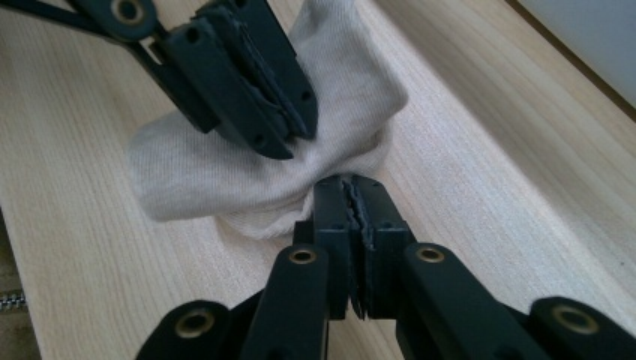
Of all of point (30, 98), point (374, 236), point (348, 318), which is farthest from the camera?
point (30, 98)

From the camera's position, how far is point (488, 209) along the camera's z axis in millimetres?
113

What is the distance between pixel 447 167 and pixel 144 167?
0.322 feet

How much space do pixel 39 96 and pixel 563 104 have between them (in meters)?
0.216

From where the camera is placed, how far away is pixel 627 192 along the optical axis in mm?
110

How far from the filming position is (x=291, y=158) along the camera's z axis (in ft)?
0.270

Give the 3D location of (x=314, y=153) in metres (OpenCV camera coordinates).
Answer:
(-0.001, -0.007, 0.086)

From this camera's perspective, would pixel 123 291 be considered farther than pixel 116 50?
No

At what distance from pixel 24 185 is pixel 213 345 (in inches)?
5.32

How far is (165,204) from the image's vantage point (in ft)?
0.289

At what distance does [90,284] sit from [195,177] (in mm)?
69

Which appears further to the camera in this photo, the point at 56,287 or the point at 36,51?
the point at 36,51

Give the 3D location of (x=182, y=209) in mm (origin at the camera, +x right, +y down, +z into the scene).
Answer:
(-37, 8, 90)

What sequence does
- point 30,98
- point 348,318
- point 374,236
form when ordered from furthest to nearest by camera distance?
point 30,98
point 348,318
point 374,236

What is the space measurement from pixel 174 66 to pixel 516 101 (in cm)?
11.9

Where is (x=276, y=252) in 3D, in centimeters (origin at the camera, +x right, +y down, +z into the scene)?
(-1.4, 2.6, 11.5)

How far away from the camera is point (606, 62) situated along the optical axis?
0.368 feet

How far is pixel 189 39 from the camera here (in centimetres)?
6.6

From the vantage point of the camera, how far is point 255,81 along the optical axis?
78mm

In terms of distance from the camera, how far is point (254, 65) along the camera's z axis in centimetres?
7.5

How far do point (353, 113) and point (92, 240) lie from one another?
0.109m

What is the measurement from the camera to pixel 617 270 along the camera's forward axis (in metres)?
0.104
